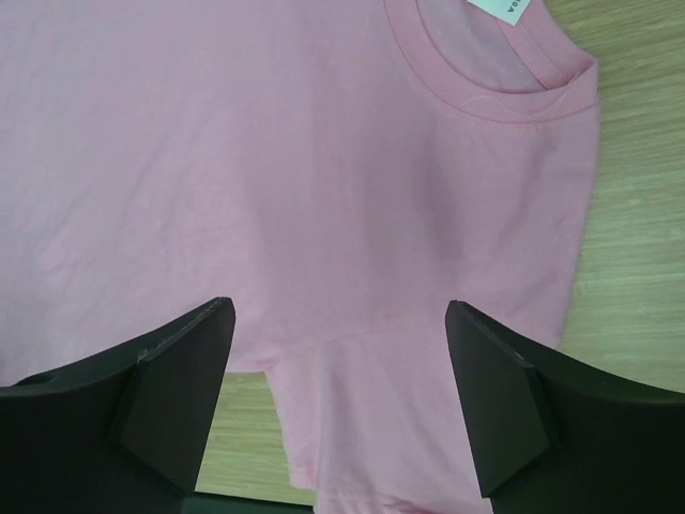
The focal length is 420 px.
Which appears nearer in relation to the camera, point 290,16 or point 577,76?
point 577,76

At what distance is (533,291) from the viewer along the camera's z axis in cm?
25.1

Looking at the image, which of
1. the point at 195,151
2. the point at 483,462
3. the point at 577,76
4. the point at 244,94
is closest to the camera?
the point at 483,462

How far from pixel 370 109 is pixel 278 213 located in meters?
0.10

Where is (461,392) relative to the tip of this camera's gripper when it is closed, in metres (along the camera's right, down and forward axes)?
(0.039, 0.023, -0.022)

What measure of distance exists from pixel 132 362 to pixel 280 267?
22.2 centimetres

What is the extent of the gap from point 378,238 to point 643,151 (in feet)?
0.51

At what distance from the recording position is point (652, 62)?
0.698ft

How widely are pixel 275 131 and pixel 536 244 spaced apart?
0.18 meters

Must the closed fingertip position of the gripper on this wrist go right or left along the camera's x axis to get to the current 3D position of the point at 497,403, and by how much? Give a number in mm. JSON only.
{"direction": "right", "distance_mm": 39}

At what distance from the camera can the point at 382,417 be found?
299mm

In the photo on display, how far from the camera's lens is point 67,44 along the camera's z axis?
336mm

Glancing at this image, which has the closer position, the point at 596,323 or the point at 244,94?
the point at 596,323

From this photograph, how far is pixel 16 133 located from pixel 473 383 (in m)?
0.44

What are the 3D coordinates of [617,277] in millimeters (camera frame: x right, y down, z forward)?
(154, 12, 235)

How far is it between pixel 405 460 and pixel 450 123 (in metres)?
0.23

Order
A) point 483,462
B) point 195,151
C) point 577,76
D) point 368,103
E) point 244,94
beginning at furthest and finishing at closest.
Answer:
point 195,151 > point 244,94 > point 368,103 > point 577,76 > point 483,462

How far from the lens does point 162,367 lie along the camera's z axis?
0.09 m

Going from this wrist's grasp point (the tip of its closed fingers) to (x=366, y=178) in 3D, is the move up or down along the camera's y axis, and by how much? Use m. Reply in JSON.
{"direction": "up", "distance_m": 0.069}

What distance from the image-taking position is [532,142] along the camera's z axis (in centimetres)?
23.7

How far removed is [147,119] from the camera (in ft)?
1.06

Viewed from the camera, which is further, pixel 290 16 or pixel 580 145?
pixel 290 16

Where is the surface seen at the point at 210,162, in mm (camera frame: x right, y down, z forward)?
(-99, -70, 310)

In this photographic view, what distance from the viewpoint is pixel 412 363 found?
0.28m

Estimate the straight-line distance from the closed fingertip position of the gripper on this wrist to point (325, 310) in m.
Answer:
0.15

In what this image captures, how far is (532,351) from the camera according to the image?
0.09m

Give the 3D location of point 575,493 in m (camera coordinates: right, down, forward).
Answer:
(0.039, 0.040, 0.070)
